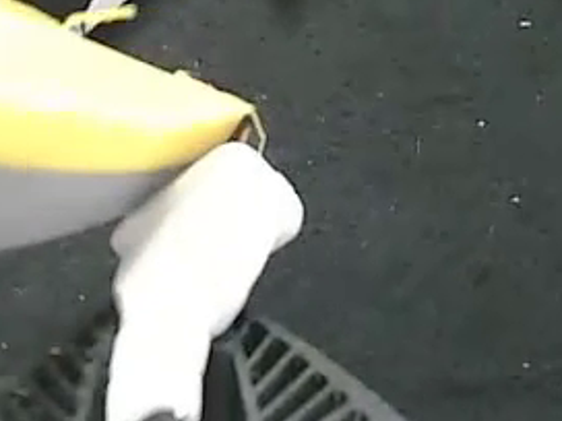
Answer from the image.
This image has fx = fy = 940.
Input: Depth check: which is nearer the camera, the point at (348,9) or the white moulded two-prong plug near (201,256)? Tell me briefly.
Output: The white moulded two-prong plug near (201,256) is closest.
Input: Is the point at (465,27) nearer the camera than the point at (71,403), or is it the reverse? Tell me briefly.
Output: The point at (71,403) is closest.
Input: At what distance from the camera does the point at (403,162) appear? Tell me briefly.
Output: Roughly 24.9 cm from the viewpoint.
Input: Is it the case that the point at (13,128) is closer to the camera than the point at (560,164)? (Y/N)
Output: Y
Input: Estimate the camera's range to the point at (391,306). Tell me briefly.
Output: The depth is 22.7 cm.
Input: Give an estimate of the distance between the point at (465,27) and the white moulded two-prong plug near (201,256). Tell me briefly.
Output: I'd say 18.3 cm.
